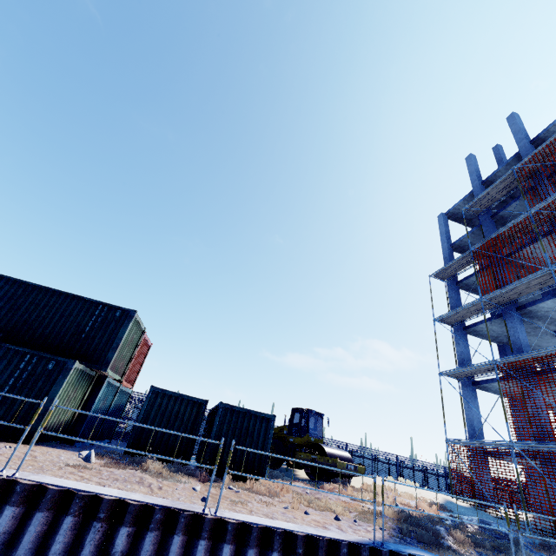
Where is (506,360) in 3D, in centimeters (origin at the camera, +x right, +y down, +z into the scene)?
(1241, 452, 1513)

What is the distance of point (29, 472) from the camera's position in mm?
6055

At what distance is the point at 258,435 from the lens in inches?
448

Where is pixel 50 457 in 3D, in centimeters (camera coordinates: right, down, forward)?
(-612, 483, 749)

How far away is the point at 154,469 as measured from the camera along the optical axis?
8062 mm

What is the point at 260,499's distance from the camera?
8.41 m

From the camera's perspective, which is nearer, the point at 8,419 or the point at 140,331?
the point at 8,419

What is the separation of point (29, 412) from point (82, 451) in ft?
6.54

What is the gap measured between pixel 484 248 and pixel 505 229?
63.3 inches

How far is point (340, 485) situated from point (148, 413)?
863 cm

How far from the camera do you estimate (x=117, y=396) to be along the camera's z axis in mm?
14023

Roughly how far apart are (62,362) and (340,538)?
31.5 feet

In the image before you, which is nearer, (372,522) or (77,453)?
(372,522)

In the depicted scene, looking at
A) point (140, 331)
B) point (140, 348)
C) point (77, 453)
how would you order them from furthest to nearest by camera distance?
1. point (140, 348)
2. point (140, 331)
3. point (77, 453)

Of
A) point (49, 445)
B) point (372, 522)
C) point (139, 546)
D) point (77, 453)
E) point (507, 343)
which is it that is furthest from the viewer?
point (507, 343)

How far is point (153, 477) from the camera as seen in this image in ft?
24.2

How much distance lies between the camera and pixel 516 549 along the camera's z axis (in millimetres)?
8930

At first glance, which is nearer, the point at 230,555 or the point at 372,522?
the point at 230,555

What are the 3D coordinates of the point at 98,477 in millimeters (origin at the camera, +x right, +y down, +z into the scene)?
(-4394, 4883, 6809)

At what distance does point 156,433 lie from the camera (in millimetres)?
10820

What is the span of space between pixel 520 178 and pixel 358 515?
2221cm

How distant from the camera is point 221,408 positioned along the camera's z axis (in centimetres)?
1143

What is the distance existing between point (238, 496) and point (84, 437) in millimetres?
7318
